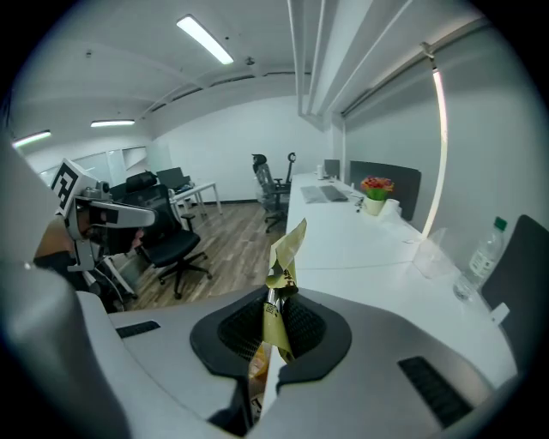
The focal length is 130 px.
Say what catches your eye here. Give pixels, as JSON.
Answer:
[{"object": "crumpled yellow-green wrapper", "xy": [287, 251]}]

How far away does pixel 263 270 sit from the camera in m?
1.322

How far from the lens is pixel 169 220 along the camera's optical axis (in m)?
1.224

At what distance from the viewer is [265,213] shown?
107.06 inches

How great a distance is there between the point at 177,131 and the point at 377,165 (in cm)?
462.6

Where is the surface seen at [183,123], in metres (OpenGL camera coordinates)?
(-2.545, 2.729, -2.660)

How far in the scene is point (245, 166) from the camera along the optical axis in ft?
9.930

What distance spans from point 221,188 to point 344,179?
2.990m

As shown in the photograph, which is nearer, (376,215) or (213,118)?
(376,215)

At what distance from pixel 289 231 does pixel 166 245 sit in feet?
4.124

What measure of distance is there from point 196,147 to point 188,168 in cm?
65.7

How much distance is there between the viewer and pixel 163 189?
116.6 centimetres

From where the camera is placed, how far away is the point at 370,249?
0.363m

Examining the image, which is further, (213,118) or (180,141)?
(180,141)

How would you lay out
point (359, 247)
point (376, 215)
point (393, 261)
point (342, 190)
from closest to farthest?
point (393, 261) → point (359, 247) → point (376, 215) → point (342, 190)

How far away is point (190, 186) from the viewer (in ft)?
7.670

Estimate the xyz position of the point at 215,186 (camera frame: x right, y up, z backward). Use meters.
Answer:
(-1.305, 0.783, -2.686)

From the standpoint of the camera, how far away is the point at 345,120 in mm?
1619
